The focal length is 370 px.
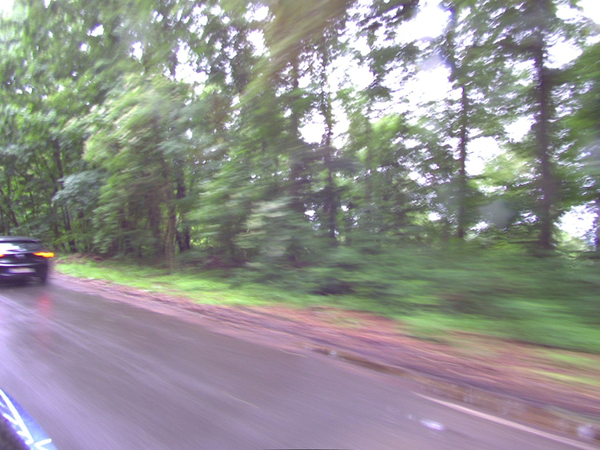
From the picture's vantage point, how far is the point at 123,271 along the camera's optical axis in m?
16.6

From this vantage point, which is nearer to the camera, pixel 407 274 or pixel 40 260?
pixel 407 274

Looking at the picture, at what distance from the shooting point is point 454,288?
26.6 ft

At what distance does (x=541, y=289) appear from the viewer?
654cm

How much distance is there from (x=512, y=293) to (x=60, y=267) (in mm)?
11546

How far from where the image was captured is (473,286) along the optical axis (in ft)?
23.0

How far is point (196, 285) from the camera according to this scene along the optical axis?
11287mm

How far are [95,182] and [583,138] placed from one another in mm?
22990

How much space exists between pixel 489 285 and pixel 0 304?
1033 centimetres

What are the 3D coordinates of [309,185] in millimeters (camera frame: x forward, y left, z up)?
(9941, -266, 1016)

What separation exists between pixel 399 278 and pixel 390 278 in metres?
0.50

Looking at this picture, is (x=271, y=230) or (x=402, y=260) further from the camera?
(x=271, y=230)

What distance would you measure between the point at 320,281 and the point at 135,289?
5464 mm

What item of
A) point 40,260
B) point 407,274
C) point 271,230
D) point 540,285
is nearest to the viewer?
point 540,285

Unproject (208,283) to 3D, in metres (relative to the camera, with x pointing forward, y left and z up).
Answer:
(11.61, 2.81, -1.75)

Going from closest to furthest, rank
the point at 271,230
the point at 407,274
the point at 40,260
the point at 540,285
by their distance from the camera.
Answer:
the point at 540,285 → the point at 407,274 → the point at 271,230 → the point at 40,260

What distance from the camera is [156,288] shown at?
11.4 m

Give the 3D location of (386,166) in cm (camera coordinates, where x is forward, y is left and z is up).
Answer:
(1667, -387, 254)

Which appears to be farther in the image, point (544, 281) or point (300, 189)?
point (300, 189)

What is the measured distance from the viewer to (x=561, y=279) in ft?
23.7

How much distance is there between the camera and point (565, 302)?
6.71 metres

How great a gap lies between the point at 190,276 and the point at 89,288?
3.23m

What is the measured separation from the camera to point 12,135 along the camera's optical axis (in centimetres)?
2115
